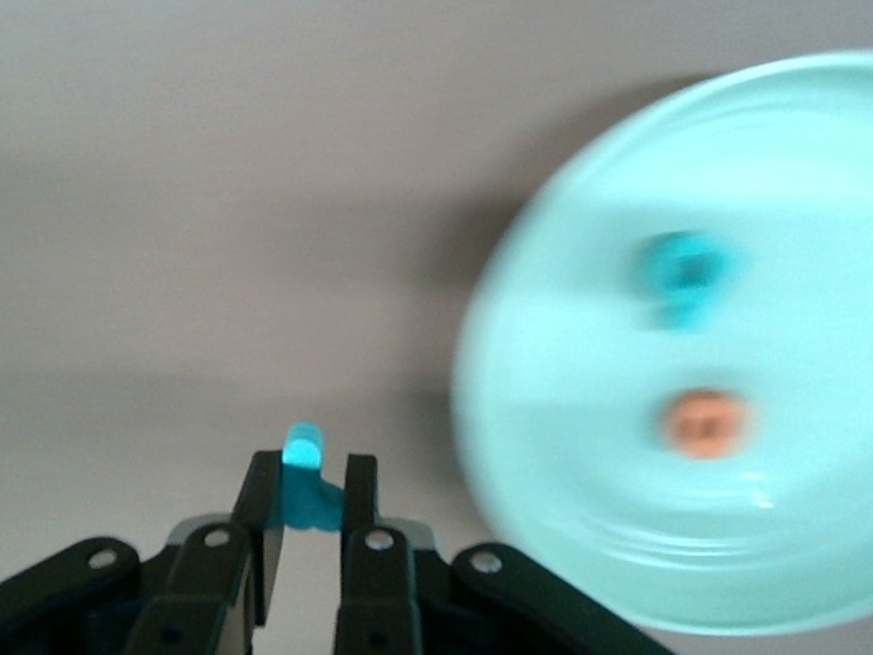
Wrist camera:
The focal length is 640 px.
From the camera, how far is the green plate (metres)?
0.230 m
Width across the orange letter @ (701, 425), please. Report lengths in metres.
0.028 m
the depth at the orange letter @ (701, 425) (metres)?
0.221 m
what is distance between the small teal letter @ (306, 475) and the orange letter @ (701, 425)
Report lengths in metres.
0.151 m
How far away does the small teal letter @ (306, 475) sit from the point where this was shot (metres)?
0.147 m
